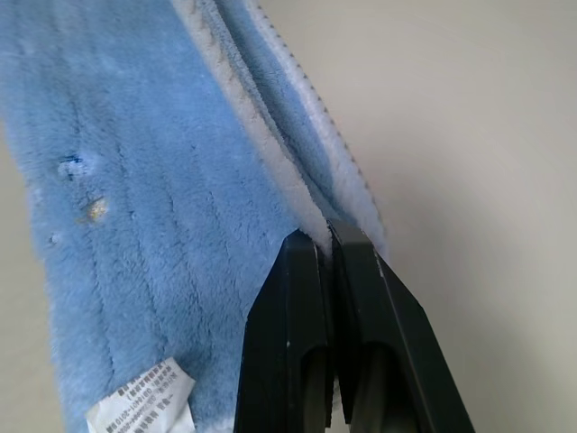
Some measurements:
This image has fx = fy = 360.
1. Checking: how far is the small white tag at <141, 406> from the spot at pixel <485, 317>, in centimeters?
11.3 cm
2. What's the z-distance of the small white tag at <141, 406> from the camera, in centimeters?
Depth: 8.8 cm.
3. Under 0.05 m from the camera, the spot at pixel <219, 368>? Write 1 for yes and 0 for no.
0
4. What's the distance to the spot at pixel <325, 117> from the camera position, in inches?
I'd say 4.9 in.
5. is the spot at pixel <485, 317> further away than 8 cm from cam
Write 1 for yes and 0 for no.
1
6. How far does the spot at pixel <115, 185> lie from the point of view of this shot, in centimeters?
The camera is 11.5 cm from the spot at pixel <115, 185>.
